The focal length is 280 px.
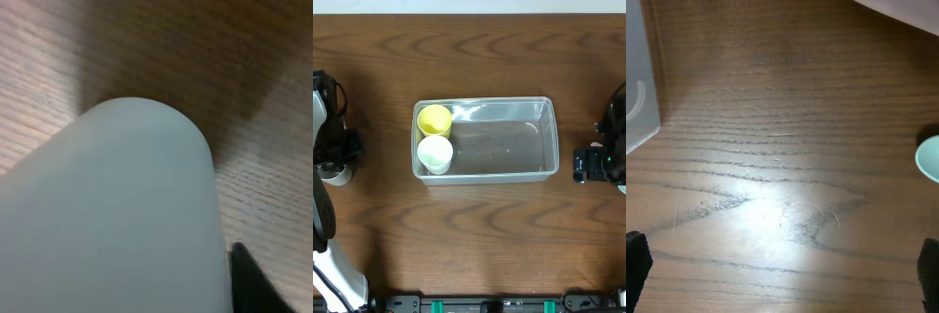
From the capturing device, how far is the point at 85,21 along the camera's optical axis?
97 millimetres

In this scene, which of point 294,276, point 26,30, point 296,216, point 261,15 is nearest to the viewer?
point 261,15

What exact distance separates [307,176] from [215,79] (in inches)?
2.30

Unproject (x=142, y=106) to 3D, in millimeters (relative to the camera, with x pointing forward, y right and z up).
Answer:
(101, -4, 17)

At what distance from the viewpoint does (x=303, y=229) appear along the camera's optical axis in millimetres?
132

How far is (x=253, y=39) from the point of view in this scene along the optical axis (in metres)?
0.09

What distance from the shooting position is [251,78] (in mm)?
94

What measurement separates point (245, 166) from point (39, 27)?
0.299ft

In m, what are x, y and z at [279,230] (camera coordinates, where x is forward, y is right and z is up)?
(0.135, 0.062, -0.038)

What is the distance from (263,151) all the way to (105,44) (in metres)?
0.07

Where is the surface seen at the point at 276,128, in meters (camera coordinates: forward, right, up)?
(0.103, 0.046, 0.011)

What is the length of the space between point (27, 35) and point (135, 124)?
5.1 centimetres

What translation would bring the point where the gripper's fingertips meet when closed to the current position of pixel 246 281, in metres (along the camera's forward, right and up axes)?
(-0.030, 0.005, 0.005)

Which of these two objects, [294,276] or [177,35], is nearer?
[177,35]

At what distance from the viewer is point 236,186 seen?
0.12m

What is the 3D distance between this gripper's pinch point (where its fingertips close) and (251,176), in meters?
0.04

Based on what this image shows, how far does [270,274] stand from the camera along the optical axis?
15.8cm

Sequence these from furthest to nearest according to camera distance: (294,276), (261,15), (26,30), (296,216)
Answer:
(294,276) > (296,216) > (26,30) > (261,15)

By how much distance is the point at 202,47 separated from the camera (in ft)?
0.30

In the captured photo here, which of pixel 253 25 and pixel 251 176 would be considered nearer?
pixel 253 25

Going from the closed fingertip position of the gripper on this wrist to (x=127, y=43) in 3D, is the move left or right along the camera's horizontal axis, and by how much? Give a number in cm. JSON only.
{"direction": "left", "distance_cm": 2.5}

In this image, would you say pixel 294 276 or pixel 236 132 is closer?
pixel 236 132

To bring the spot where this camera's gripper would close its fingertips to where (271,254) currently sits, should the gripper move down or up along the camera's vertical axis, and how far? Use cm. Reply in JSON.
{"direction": "down", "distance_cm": 2.1}

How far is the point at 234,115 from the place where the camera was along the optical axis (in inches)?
4.10

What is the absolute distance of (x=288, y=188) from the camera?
11.9 cm
